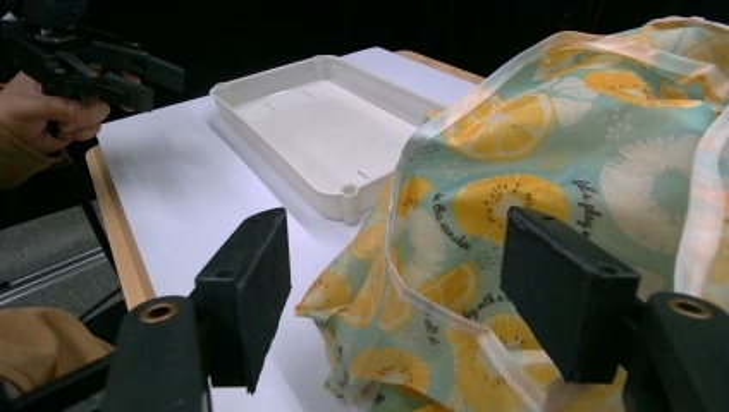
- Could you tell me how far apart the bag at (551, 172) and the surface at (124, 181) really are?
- The bag at (551, 172) and the surface at (124, 181) sit about 43.6 cm from each other.
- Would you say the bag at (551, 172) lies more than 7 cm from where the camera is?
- Yes.
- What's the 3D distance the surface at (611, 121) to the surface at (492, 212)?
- The distance of the surface at (611, 121) from the surface at (492, 212) is about 6.0 cm.
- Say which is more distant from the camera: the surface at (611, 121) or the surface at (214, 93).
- Out of the surface at (611, 121) and the surface at (214, 93), the one further from the camera is the surface at (214, 93).
